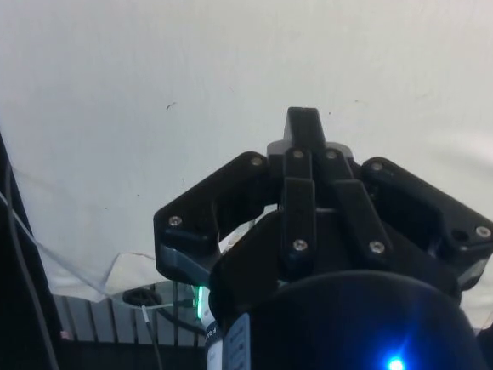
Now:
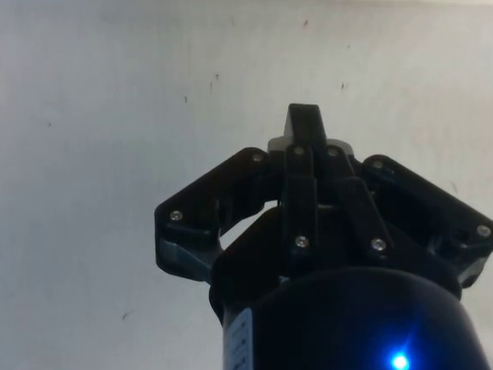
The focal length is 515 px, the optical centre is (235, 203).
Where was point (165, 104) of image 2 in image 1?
out of view
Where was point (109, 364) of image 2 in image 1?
[153, 151]
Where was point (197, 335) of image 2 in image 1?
[229, 127]
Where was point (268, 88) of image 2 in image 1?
out of view
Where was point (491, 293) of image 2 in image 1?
[490, 94]
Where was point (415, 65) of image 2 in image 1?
out of view
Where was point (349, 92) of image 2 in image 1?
out of view
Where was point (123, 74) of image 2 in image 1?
out of view
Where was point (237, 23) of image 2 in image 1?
out of view
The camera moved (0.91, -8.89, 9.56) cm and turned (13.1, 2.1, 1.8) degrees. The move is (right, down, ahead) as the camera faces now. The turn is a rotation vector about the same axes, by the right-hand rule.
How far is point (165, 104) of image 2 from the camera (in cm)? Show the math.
In image 1: out of view, so can't triangulate
Estimated depth ≈ 42.5 cm
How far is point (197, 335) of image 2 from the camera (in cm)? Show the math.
In image 1: (229, 127)
Lens distortion: small
Corrected for the turn = (229, 127) rotated by (-13.1, -2.1, -1.8) degrees = (210, 246)
Shift in y = 246 - 335 = -89 px
Pixels from centre = 246 - 203 = 43 px
Depth = (focal length * move down - pixels from centre * move ahead) / shift = (515 * (-8.89) - 43 * 9.56) / (-89) = (-4578.35 - 411.08) / (-89) = -4989.43 / (-89) = 56.1 cm
